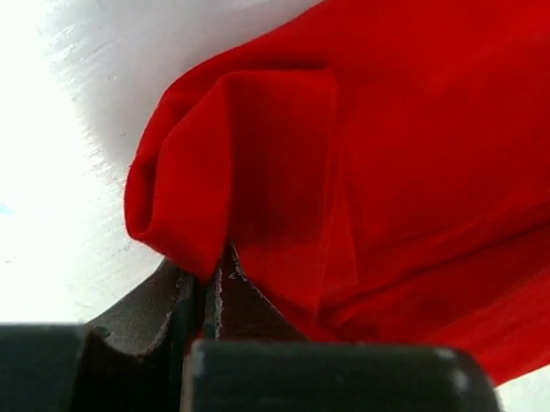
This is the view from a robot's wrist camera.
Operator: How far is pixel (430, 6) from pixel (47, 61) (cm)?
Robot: 10.8
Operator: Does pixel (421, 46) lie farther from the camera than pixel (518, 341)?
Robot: Nope.
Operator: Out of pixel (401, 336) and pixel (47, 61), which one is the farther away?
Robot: pixel (401, 336)
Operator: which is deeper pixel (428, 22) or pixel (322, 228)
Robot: pixel (322, 228)
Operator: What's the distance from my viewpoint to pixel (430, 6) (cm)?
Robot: 13.7
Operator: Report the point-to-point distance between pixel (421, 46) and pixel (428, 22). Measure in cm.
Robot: 0.7
